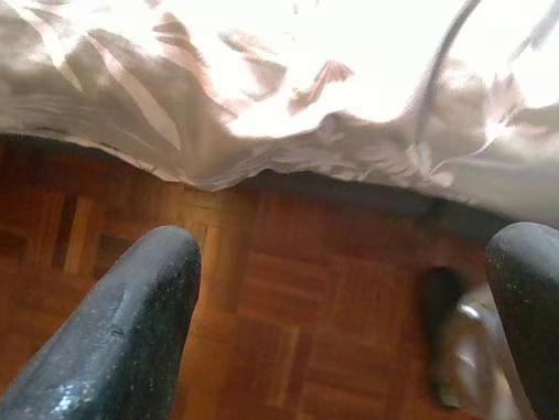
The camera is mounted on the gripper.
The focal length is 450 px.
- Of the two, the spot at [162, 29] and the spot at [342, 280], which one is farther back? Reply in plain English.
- That's the spot at [342, 280].
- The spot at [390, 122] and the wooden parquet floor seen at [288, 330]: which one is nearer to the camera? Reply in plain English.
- The spot at [390, 122], I think.
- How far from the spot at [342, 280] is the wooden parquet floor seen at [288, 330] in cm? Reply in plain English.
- About 12.1 cm.
